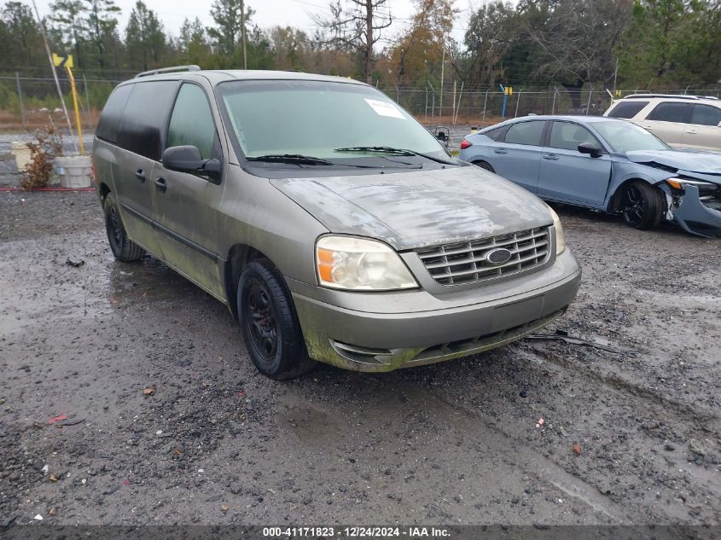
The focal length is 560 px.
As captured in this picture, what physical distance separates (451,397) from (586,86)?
44.6 metres

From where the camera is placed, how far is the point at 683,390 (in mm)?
3316

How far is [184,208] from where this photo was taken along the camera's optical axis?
12.8 feet

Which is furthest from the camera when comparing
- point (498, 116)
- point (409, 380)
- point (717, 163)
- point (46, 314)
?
point (498, 116)

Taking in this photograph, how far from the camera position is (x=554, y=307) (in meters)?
3.22

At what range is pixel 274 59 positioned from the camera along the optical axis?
43.8m

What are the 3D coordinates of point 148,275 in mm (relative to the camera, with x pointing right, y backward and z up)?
(-2133, -5621, -52)

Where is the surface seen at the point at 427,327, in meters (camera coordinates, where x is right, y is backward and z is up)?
(0.33, -2.72, -0.28)

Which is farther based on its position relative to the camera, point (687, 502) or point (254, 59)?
point (254, 59)

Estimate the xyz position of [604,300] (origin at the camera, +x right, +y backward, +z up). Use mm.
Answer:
(2109, -4820, -265)

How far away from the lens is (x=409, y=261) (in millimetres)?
2775

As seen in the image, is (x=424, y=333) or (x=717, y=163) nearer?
(x=424, y=333)

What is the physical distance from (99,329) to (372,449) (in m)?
2.56

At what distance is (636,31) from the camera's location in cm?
3203

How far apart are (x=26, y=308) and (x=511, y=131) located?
7.30m

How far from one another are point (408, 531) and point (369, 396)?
1.09 metres

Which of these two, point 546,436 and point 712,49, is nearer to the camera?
point 546,436

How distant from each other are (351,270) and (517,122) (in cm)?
715

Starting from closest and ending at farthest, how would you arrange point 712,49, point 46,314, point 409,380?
point 409,380, point 46,314, point 712,49

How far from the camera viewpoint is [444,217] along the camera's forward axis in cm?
297

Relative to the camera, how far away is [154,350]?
3.92 m

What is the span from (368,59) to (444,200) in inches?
1217

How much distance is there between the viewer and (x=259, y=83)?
13.2 ft
